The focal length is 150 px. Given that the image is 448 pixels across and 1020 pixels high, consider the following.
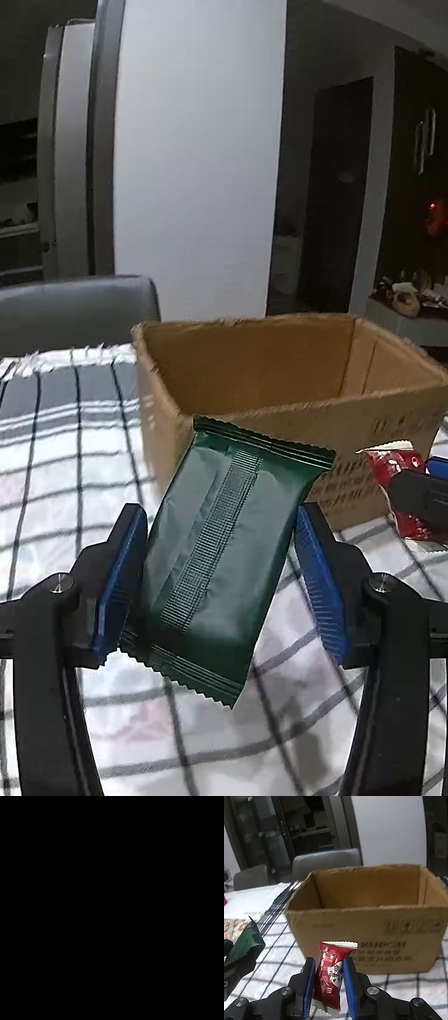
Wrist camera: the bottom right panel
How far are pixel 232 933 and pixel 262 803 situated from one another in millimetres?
1584

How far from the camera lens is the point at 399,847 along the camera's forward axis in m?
1.207

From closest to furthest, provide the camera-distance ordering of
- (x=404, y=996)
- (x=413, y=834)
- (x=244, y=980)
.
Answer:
(x=404, y=996)
(x=244, y=980)
(x=413, y=834)

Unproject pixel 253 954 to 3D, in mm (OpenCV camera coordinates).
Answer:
(-75, 41, 121)

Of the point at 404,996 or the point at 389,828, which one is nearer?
the point at 404,996

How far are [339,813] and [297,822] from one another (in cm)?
273.3

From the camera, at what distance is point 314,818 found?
132.55 inches

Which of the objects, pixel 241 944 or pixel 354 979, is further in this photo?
pixel 241 944

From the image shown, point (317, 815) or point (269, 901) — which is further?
point (317, 815)

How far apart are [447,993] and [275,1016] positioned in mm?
281

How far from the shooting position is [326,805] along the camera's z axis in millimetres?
1355

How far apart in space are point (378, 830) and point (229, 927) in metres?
1.270

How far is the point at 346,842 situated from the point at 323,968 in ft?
4.915

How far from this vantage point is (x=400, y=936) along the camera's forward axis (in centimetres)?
19.4

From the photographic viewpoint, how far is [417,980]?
230 millimetres

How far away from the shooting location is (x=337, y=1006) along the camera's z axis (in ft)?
0.349

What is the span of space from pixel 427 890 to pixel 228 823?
2220mm

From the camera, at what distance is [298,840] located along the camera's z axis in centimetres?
329.5

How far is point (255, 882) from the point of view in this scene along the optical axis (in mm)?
860

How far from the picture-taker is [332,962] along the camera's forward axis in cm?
11.9

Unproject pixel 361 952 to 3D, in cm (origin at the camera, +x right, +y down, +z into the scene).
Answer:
(3.9, 6.8, 22.7)

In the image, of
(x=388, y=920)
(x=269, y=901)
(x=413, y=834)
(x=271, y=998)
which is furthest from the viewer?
(x=413, y=834)

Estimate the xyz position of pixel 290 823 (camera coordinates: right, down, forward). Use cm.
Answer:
(-114.3, -222.6, 345.3)
